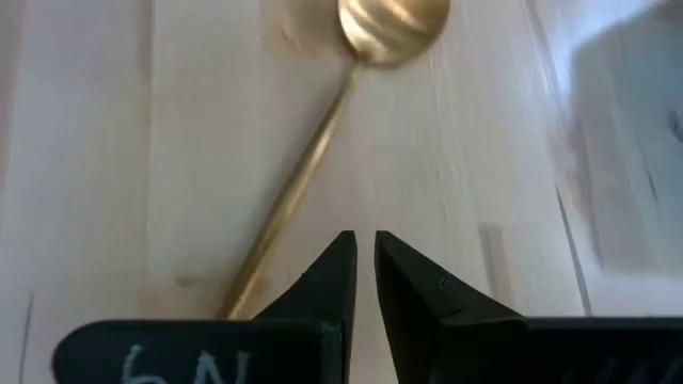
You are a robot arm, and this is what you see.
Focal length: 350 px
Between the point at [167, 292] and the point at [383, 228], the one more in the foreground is the point at [167, 292].
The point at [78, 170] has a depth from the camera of 12.4 cm.
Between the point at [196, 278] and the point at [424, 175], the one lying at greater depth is the point at [424, 175].
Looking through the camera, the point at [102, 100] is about 13.1 cm away.
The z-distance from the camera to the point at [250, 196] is 13.3 cm.
